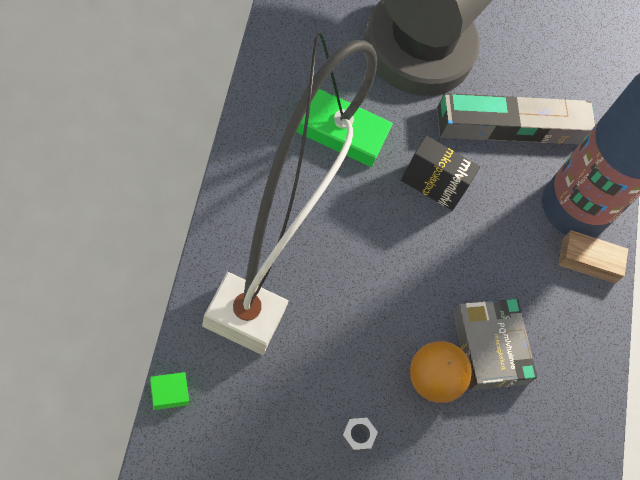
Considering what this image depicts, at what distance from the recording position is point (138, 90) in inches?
81.81

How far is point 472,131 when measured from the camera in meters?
1.194

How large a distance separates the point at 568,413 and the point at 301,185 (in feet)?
1.291

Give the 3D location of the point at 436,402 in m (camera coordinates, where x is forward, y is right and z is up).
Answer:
(1.044, 0.123, -0.172)

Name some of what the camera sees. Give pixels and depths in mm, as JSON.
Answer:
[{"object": "box", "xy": [495, 343], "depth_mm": 1076}, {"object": "block", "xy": [593, 257], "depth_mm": 1145}]

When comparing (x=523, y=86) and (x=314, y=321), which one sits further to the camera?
(x=523, y=86)

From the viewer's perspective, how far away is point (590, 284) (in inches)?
45.57

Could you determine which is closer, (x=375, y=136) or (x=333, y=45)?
(x=375, y=136)

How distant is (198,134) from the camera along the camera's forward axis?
2059 mm

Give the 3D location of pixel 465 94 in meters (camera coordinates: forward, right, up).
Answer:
(1.194, 0.176, 0.176)

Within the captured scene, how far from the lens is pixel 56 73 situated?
2062 millimetres

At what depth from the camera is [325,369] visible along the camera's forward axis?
1061 mm

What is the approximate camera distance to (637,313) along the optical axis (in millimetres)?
2059

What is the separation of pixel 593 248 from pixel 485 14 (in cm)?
35.3

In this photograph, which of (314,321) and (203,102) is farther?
(203,102)

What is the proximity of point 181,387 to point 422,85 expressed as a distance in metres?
0.471

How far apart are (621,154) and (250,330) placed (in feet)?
1.390

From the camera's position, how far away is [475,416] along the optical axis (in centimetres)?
106.8
